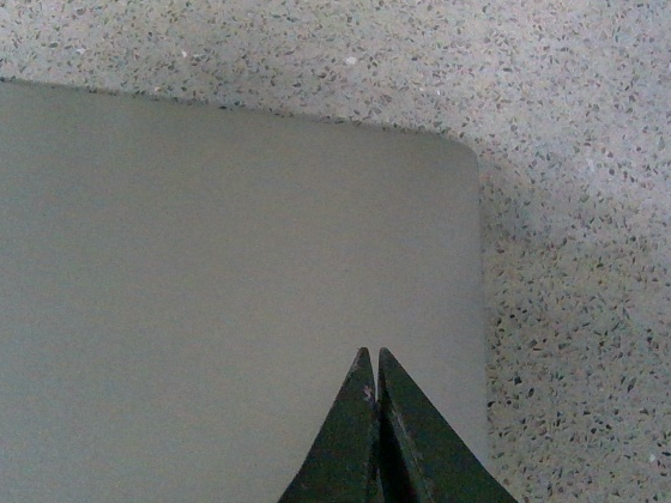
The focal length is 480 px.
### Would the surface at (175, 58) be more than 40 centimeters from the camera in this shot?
no

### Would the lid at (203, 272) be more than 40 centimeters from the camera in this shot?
no

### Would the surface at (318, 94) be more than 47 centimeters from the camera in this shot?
no

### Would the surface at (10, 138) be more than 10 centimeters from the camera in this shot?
yes

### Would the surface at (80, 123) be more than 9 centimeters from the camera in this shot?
yes

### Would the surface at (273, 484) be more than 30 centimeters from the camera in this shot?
no

